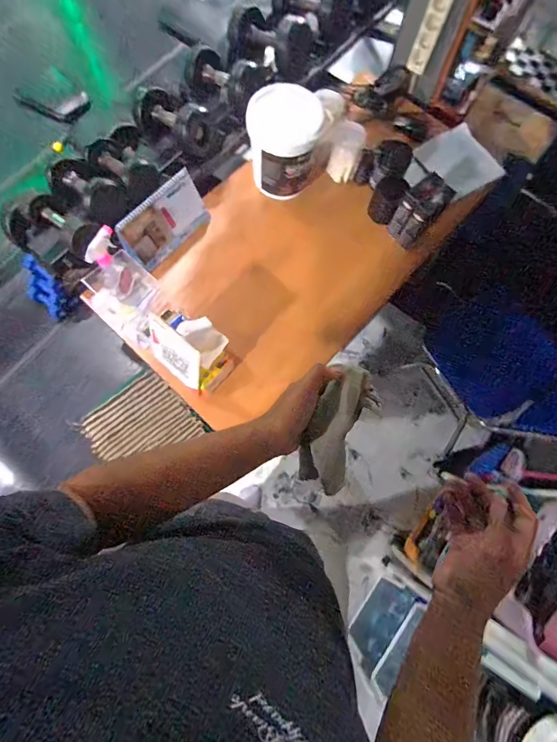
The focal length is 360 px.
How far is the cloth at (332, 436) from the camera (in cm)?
44.3
